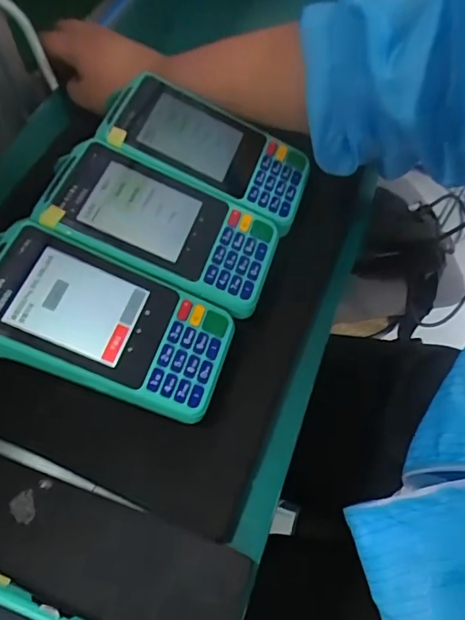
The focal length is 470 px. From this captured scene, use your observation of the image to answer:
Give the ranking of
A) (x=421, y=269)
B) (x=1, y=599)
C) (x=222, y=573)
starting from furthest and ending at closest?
(x=421, y=269) → (x=222, y=573) → (x=1, y=599)

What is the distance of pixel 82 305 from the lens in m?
0.27

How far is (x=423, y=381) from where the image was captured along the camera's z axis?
478mm

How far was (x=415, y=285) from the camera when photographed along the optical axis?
24.83 inches

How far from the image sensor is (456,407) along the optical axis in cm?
24.1

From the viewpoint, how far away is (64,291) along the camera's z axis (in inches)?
10.81

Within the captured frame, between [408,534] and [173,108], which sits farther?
[173,108]

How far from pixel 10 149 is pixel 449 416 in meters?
0.40

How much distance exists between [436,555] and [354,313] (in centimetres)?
49.0

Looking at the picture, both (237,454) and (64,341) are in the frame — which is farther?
(237,454)

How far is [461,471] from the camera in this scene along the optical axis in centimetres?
21.5

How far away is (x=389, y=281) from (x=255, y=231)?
38.9 cm

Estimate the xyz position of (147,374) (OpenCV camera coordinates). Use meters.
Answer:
(-0.048, 0.037, 0.269)

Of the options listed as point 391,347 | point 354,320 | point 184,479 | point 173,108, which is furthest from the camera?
point 354,320

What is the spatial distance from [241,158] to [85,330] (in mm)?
195

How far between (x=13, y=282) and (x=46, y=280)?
0.02 meters

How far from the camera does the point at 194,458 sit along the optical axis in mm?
289

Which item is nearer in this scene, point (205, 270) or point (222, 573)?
point (222, 573)

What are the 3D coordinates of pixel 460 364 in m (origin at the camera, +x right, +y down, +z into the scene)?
(0.120, 0.028, 0.248)

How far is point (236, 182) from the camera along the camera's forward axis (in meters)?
0.40

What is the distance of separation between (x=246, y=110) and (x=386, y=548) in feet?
1.16

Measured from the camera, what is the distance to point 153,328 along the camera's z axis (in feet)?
0.93

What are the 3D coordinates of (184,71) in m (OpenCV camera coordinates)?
(-0.042, -0.206, 0.407)
